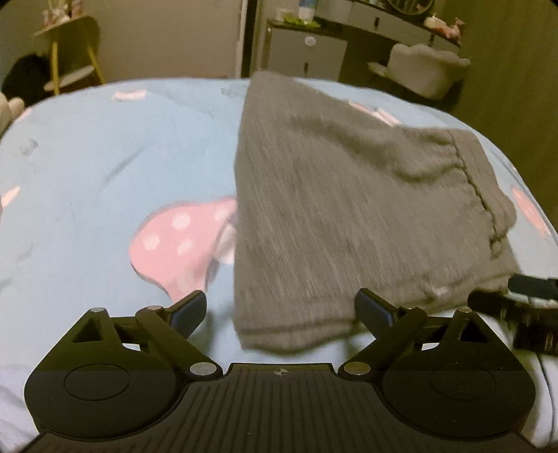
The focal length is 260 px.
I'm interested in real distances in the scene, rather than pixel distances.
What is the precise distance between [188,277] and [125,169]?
0.16 metres

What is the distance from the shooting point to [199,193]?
0.809 feet

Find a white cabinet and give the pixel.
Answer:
(307, 52)

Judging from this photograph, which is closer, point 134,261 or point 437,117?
point 134,261

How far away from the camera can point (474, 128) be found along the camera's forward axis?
1118 mm

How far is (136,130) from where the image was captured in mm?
301

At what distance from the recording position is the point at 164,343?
0.07 m

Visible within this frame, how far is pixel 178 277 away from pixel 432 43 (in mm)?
1716

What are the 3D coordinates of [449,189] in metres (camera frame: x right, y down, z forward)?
(0.172, -0.041, 0.228)

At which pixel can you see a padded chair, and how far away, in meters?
[425,70], 0.991 meters

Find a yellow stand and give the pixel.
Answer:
(55,62)

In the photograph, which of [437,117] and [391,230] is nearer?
[391,230]

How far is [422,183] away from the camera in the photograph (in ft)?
0.77

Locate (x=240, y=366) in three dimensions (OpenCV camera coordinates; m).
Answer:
(-0.011, 0.036, 0.062)

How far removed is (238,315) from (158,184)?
165 mm

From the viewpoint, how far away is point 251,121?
0.668 ft

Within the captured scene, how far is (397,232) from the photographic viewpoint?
0.17 m

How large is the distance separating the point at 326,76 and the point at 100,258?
142.4 centimetres

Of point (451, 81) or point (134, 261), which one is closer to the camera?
point (134, 261)

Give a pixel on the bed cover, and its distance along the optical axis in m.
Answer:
[87,167], 0.248 m

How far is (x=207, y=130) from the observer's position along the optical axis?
316 millimetres
